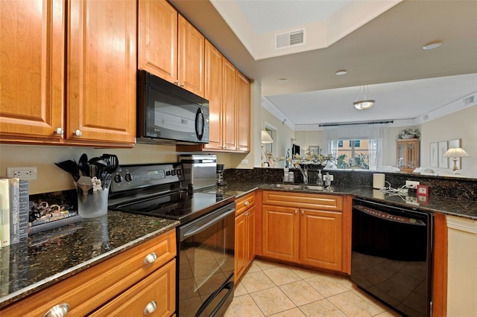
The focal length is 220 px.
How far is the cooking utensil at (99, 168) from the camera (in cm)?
129.8
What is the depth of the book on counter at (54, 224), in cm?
105.1
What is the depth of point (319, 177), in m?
2.768
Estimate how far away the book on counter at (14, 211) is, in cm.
89.8
